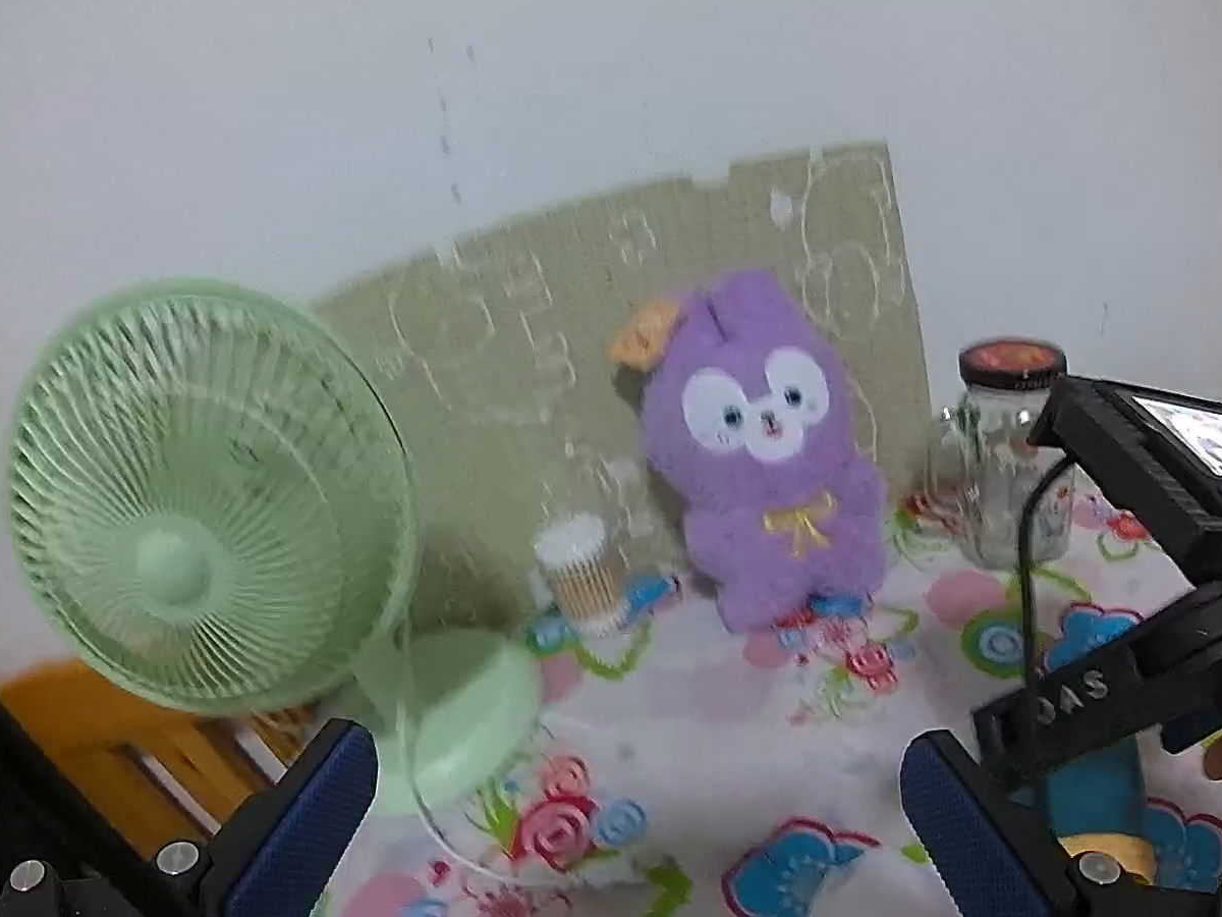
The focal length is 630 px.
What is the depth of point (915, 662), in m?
0.344
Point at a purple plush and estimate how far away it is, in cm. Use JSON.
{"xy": [745, 411], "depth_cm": 37.3}
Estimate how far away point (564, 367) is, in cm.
42.0
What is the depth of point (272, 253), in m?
0.340
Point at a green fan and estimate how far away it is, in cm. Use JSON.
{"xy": [214, 511], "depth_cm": 20.7}
